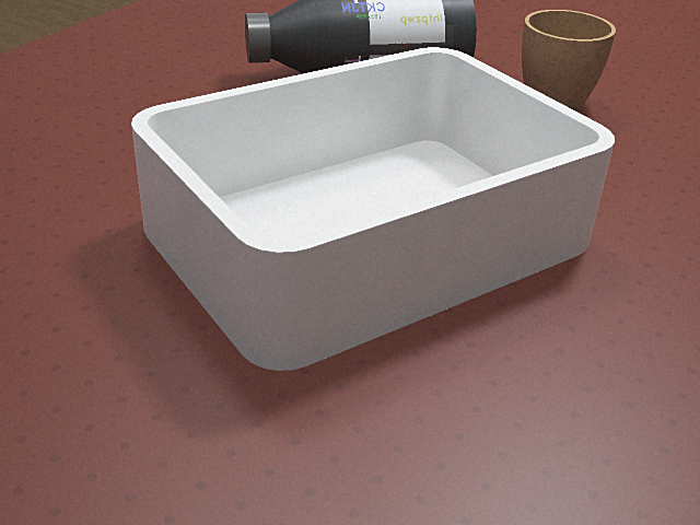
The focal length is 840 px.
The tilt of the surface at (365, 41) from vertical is 13 deg.
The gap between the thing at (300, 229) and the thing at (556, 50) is 72 mm.
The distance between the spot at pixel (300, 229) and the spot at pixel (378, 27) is 177 mm.
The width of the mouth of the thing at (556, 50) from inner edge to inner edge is 49 mm.
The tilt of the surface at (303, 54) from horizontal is 83 deg.
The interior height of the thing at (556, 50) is 46 mm.
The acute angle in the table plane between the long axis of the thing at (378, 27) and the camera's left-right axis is 11 deg.
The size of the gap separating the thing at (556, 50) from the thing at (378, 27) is 28 mm.
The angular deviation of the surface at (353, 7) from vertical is 58 deg.
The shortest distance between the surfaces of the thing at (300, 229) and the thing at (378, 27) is 67 mm.
